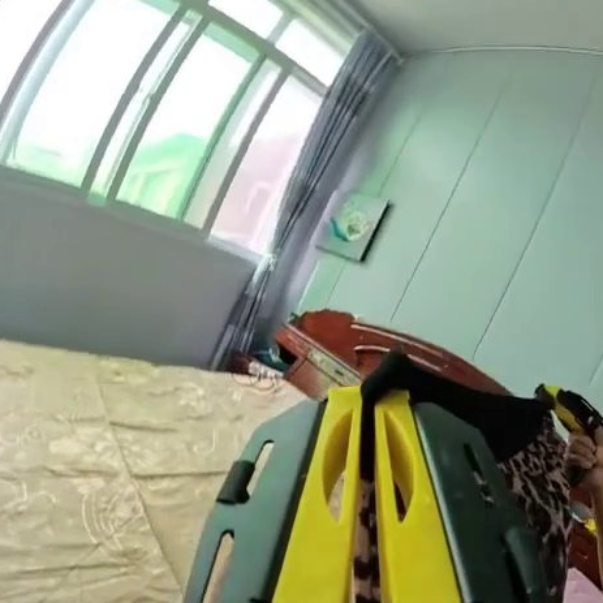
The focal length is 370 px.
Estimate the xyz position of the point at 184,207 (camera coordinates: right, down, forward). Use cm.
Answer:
(-93.4, -76.7, 290.2)

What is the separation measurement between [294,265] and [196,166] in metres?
1.230

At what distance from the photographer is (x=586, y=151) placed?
5.659 feet

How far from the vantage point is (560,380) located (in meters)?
1.496

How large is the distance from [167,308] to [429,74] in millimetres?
2967

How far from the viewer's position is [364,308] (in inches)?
107.22

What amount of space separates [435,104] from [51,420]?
10.693 ft

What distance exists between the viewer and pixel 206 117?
9.147ft

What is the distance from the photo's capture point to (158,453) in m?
1.286

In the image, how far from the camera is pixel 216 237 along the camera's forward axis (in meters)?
3.143

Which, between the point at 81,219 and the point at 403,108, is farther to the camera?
the point at 403,108

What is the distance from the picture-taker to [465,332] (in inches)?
79.96

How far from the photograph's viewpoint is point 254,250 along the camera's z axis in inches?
133.78

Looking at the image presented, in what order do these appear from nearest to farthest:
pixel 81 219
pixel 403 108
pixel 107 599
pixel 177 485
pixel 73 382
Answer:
pixel 107 599 < pixel 177 485 < pixel 73 382 < pixel 81 219 < pixel 403 108

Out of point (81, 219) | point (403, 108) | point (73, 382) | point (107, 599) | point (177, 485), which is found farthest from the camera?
point (403, 108)

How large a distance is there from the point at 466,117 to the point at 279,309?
88.96 inches

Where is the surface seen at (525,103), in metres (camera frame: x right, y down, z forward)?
(1.454, -1.490, 2.129)

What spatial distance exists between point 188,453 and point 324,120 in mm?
2930

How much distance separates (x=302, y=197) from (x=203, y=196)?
0.856 meters

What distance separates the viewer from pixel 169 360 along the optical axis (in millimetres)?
2927

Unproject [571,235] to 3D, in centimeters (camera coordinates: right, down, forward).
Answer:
(144.9, -45.5, 169.5)

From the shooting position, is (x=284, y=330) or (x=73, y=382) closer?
(x=73, y=382)
